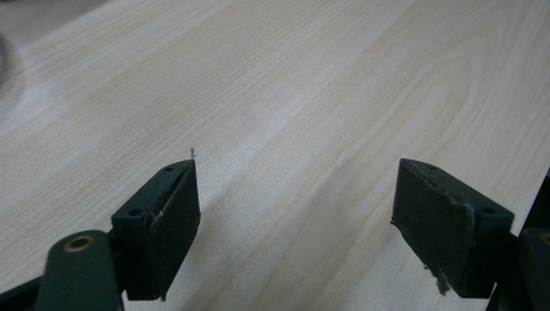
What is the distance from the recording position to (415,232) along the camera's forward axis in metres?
0.084

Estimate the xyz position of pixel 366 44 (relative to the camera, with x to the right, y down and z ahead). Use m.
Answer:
(0.054, -0.065, 0.165)

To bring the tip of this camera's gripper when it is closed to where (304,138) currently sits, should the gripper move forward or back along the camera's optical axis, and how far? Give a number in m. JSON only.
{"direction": "forward", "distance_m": 0.021}

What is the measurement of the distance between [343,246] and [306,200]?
2.4cm

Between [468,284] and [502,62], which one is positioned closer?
[468,284]

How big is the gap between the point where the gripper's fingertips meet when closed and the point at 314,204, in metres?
0.017

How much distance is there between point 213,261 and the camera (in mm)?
108

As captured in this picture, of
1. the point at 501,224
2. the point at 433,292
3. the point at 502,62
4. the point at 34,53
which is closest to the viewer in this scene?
the point at 501,224

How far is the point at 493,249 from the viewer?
0.062 m

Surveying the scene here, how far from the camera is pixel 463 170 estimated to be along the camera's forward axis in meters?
0.134

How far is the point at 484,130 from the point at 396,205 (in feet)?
0.286

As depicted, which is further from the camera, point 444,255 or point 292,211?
point 292,211

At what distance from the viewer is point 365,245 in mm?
115

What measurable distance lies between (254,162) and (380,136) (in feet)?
0.208

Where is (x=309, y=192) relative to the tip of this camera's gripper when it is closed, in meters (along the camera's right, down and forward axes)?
(0.005, 0.009, 0.009)

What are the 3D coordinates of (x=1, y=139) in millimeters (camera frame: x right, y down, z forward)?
(-119, -7, 122)

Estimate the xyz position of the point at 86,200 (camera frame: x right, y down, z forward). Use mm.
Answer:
(-77, 18, 114)

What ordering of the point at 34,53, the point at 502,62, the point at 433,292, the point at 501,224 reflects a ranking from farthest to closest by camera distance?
the point at 502,62, the point at 34,53, the point at 433,292, the point at 501,224

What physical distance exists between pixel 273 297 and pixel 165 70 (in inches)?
4.68

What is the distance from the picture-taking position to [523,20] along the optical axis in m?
0.185

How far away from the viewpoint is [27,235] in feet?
0.348

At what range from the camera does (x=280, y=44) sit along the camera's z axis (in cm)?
15.9

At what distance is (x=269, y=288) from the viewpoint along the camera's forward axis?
105mm

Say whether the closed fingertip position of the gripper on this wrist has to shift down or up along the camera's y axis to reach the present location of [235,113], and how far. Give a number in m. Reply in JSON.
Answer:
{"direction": "up", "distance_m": 0.028}

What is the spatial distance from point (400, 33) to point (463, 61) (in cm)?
4.1

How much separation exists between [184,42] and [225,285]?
0.125 meters

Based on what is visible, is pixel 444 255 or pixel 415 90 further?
pixel 415 90
